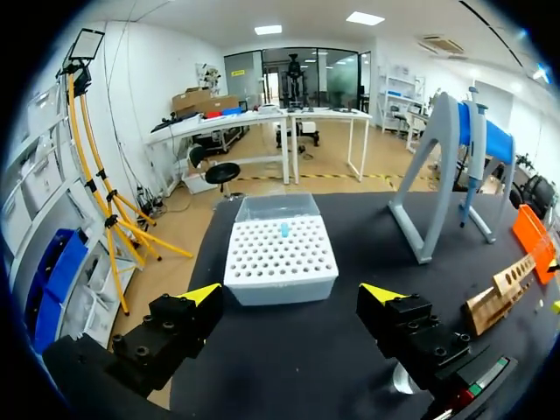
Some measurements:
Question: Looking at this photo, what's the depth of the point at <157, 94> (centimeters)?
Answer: That's 166.7 centimeters.

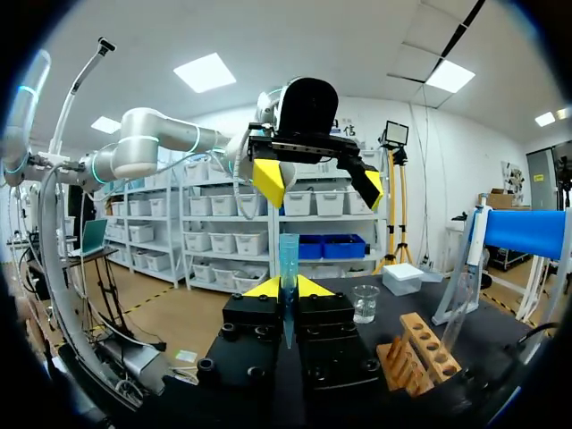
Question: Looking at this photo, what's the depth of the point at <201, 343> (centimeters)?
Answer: That's 108.1 centimeters.

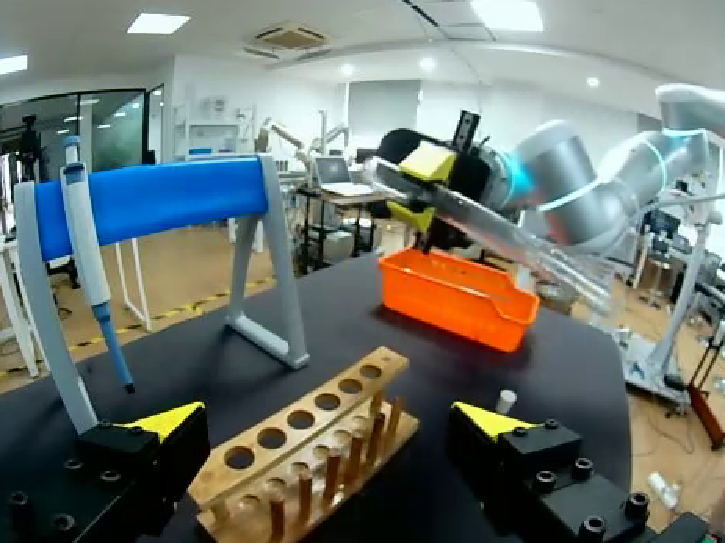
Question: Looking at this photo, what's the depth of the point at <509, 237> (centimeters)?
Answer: That's 19.4 centimeters.

